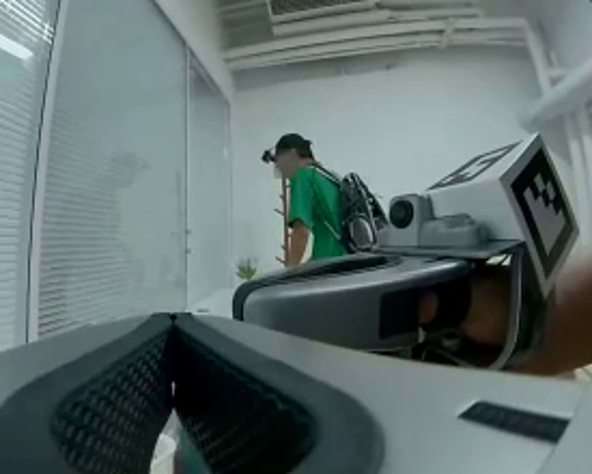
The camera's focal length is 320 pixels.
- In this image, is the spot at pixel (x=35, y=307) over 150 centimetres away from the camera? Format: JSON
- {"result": false}
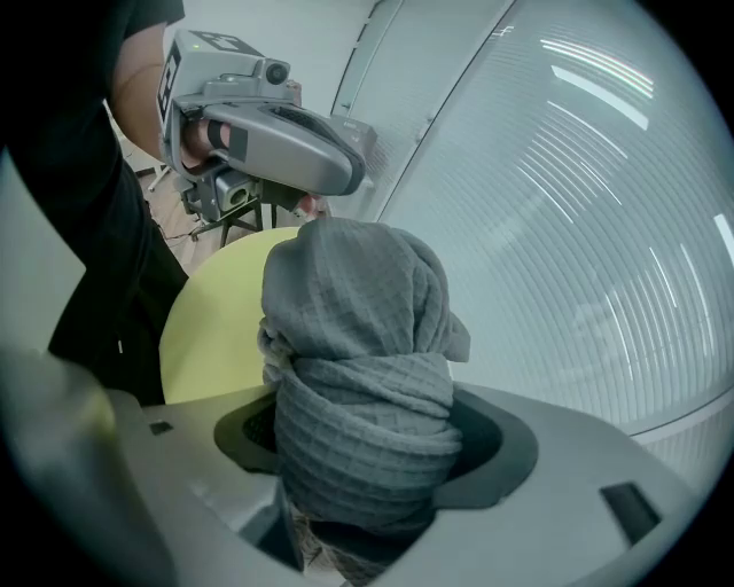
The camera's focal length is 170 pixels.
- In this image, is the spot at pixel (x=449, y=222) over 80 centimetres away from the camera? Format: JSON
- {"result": false}
